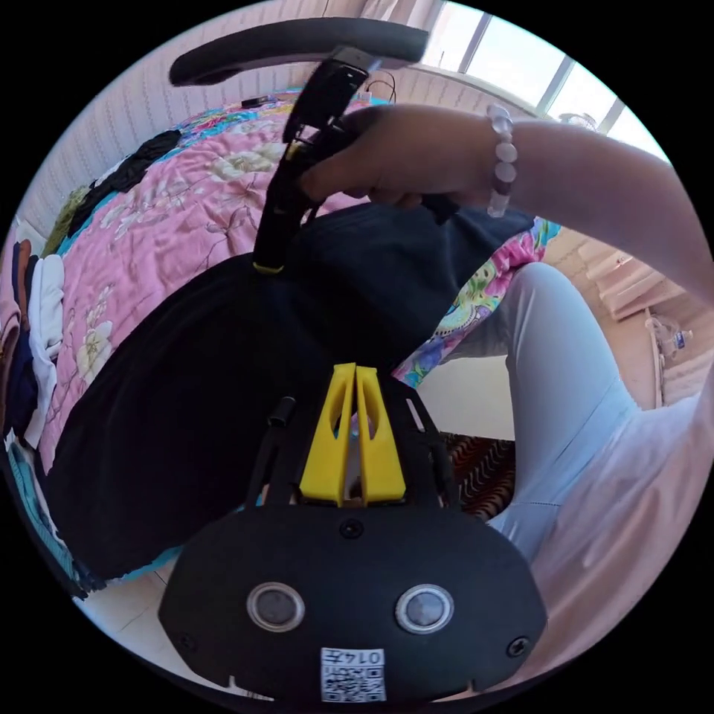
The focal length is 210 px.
depth at point (196, 277): 16.4 centimeters
depth at point (383, 234): 20.0 centimeters
depth at point (195, 358): 15.1 centimeters
